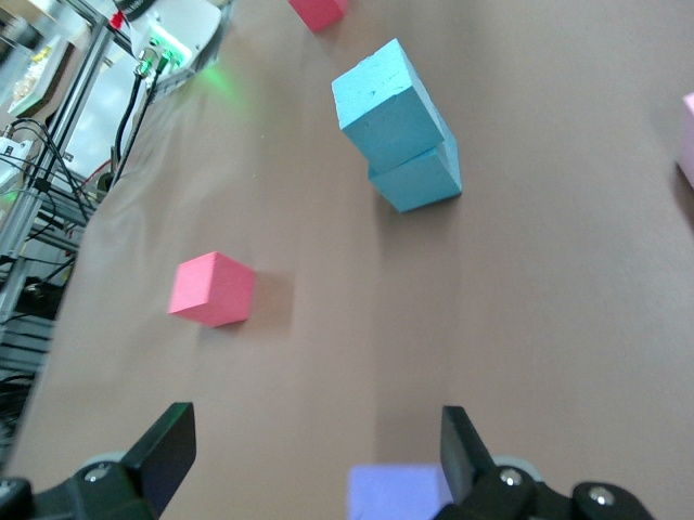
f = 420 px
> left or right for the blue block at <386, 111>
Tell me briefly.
Going by the photo, right.
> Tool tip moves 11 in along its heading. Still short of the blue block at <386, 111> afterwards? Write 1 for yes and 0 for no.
0
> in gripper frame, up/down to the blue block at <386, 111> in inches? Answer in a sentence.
That's 5.9 in up, gripper frame.
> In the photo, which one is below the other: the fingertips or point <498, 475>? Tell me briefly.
In the photo, point <498, 475> is below the fingertips.
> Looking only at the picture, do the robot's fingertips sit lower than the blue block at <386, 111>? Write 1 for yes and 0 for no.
1.
